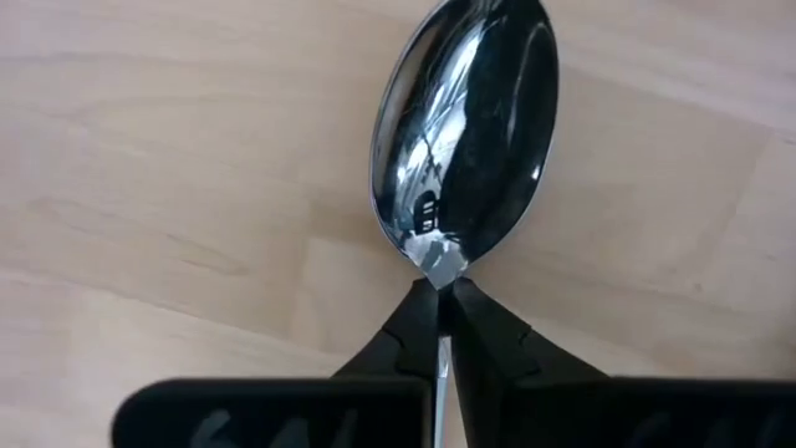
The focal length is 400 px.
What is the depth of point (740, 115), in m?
0.098
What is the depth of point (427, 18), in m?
0.094
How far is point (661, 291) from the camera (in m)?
0.109
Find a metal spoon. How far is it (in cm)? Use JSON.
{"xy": [463, 136], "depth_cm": 9.7}
